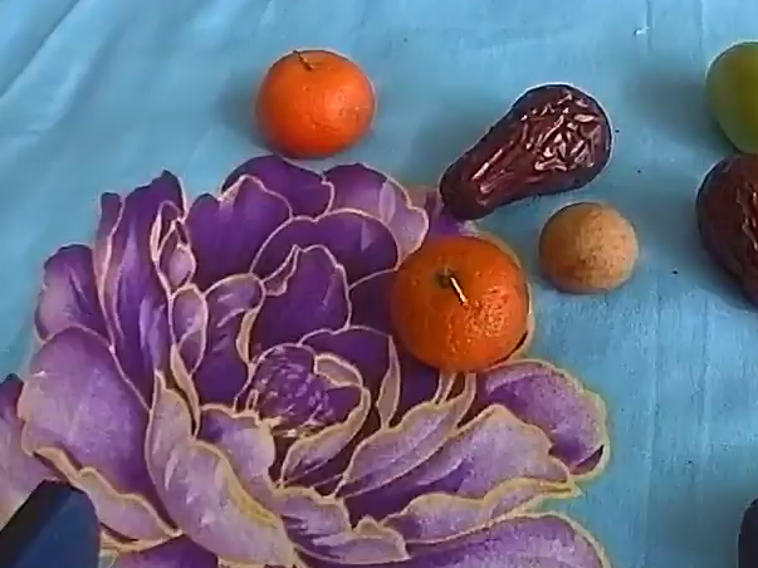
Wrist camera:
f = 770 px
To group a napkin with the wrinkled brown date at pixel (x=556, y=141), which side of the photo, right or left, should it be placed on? Right
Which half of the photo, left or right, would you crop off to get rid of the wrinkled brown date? Right
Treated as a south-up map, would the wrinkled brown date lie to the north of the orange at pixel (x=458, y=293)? No
